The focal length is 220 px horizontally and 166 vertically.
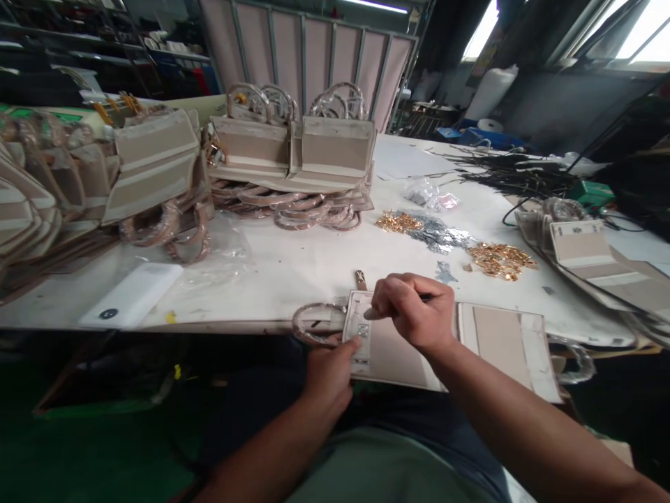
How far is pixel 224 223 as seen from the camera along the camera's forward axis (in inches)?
20.95

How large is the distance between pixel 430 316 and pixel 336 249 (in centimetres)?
36.1

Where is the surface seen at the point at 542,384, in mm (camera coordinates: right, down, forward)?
(349, 296, 341)

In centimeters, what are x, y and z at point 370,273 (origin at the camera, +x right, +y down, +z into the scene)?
(8.1, 6.6, 48.7)

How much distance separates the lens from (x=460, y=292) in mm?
465

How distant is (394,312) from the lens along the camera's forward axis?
216 millimetres

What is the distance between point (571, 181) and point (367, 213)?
1.22m

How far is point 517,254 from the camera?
581mm

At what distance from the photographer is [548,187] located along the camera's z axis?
0.98 metres

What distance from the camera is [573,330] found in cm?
40.8

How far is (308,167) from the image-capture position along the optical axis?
0.63 metres

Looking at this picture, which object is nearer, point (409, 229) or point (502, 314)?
point (502, 314)

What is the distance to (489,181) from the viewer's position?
40.39 inches

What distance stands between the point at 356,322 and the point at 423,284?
214mm

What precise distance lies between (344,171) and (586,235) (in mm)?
727

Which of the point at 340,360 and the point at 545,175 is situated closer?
the point at 340,360

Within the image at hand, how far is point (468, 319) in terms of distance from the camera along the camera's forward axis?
39.8 centimetres

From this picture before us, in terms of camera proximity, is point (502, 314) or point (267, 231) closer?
point (502, 314)

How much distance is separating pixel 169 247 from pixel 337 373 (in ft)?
1.48

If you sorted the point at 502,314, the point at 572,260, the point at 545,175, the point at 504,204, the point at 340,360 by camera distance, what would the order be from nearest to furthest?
1. the point at 340,360
2. the point at 502,314
3. the point at 572,260
4. the point at 504,204
5. the point at 545,175

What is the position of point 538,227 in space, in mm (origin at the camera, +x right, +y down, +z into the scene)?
(632, -99, 635)

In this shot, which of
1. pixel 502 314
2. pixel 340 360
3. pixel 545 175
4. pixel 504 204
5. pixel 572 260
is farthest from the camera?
pixel 545 175

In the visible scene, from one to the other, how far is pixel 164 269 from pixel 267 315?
225 millimetres
